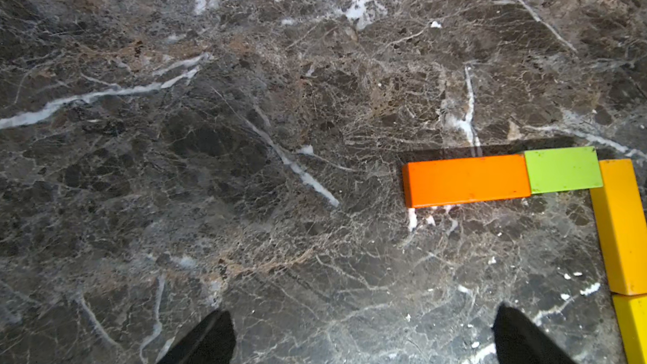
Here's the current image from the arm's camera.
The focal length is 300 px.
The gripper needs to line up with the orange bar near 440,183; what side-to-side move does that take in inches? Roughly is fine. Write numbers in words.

Right two inches

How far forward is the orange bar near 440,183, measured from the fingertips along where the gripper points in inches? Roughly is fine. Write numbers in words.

Four inches

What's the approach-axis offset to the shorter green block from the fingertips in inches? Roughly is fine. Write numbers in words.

Five inches

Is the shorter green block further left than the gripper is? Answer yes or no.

No

